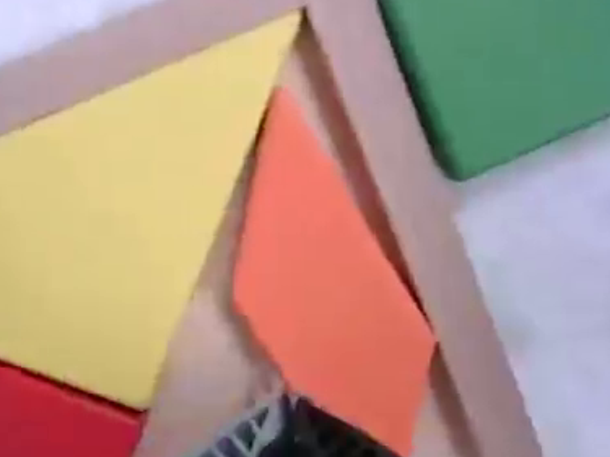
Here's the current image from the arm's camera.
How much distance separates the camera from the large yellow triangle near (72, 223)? It's roughly 11.4 cm from the lens.
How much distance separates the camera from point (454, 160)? It's roughly 11.3 cm from the lens.
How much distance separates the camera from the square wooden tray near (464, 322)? It's roughly 11.9 cm from the lens.
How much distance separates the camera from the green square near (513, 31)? It's roughly 11.1 cm from the lens.
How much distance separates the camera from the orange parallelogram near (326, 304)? It's roughly 11.8 cm from the lens.
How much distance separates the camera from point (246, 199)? It's roughly 11.6 cm from the lens.
